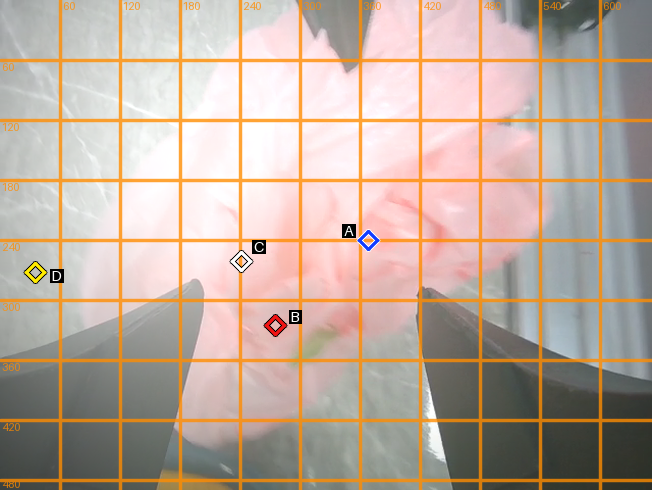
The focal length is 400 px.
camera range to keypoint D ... 34.0 cm.
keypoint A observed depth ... 19.4 cm.
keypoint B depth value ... 18.6 cm.
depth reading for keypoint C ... 17.4 cm.
